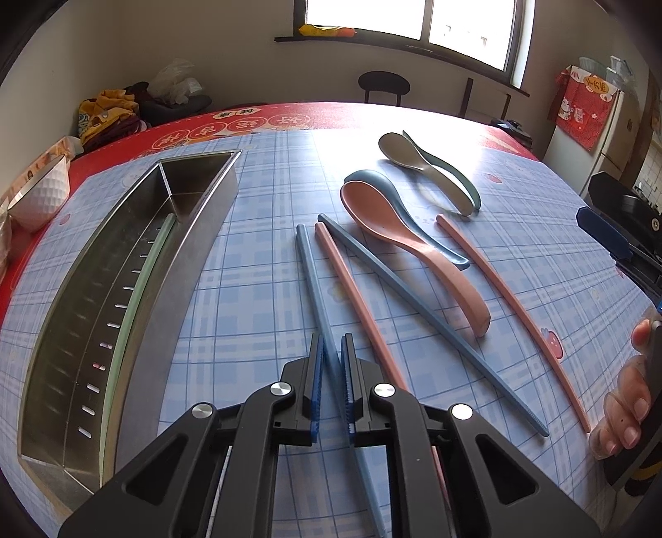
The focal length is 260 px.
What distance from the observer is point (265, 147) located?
0.290 meters

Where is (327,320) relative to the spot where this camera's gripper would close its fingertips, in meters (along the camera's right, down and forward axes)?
(-0.001, -0.010, 0.009)

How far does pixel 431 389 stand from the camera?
0.384 ft

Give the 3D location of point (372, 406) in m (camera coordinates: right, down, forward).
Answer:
(0.014, 0.043, 0.075)

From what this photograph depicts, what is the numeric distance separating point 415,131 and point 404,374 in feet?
1.338

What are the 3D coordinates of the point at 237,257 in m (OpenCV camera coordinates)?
(-0.064, -0.013, 0.169)

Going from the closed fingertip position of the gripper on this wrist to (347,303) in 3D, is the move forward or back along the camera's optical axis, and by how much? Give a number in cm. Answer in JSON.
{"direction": "forward", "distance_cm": 1.9}

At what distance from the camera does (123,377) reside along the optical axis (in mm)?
72

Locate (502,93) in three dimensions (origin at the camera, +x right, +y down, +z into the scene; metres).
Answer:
(1.067, -1.119, 0.981)

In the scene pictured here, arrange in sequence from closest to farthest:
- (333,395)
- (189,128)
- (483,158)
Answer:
(333,395), (483,158), (189,128)

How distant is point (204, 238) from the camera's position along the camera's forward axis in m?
0.157

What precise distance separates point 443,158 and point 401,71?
108.5 cm

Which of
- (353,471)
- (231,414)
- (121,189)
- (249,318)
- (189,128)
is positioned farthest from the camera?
(189,128)

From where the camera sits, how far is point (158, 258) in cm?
16.5

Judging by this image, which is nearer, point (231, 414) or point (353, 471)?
point (231, 414)

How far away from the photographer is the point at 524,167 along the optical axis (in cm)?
34.7

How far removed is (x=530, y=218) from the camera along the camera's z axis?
0.759ft

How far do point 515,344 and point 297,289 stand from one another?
0.492 feet

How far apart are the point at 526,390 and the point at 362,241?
6.16 inches

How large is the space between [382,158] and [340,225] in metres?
0.146

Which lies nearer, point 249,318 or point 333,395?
point 333,395

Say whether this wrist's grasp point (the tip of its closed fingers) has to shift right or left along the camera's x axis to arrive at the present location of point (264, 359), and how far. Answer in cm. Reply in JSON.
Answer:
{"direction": "left", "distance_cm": 3.4}

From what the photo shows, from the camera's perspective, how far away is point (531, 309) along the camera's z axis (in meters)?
0.150

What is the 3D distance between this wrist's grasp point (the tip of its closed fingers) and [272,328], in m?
0.032

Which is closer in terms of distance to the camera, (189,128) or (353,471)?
(353,471)

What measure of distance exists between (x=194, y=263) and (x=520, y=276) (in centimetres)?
24.9

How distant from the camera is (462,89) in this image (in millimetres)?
1001
